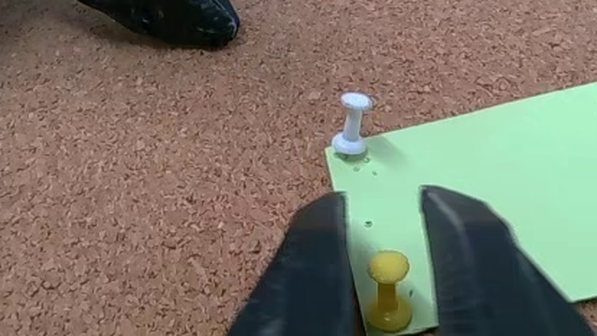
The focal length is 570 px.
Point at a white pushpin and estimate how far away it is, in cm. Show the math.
Position in the image: (348, 142)
Edges: (347, 155), (355, 92)
Size in pixels = √((355 − 347)² + (155 − 92)²) = 64 px
Physical size ≈ 1.4 cm
Depth = focal length × physical size / size in pixels = 570 × 1.4 / 64 = 12.5 cm
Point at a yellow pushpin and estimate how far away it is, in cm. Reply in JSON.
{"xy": [390, 310], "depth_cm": 9.9}
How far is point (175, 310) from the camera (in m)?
0.106
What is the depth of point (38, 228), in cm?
12.3
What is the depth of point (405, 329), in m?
0.099
